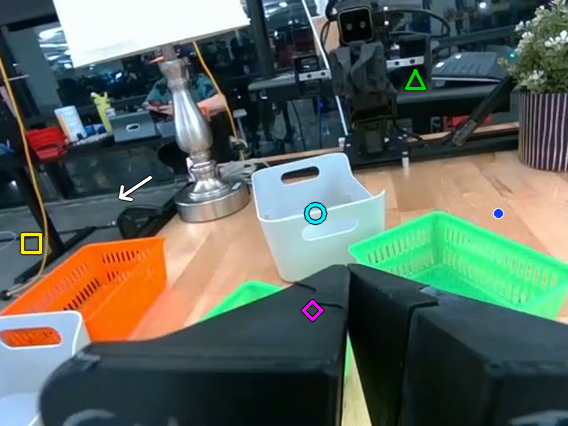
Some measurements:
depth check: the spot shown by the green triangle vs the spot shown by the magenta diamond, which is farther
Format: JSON {"value": "spot shown by the green triangle"}
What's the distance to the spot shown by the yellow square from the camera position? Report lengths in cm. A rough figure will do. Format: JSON {"value_cm": 286}
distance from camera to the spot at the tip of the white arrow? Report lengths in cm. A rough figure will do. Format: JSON {"value_cm": 351}
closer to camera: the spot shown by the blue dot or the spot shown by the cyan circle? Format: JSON {"value": "spot shown by the cyan circle"}
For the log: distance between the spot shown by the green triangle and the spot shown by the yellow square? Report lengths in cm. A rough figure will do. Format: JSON {"value_cm": 310}
